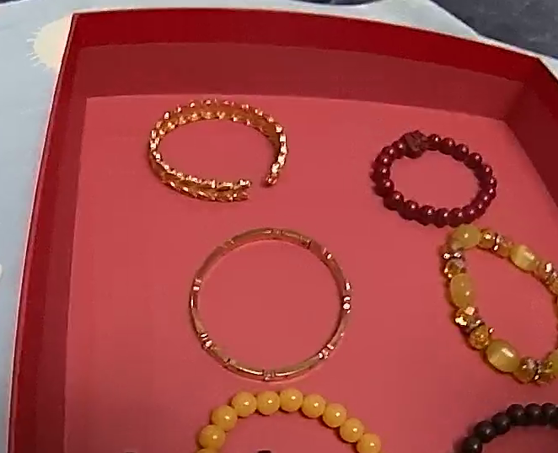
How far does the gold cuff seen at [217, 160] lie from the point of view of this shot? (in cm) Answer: 22.0 centimetres
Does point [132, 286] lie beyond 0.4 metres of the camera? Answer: No
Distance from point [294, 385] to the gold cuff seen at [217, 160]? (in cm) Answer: 10.4 centimetres
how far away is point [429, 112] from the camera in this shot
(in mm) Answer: 276 millimetres
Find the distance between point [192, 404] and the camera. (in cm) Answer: 14.9 centimetres
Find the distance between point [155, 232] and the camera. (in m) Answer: 0.189 metres
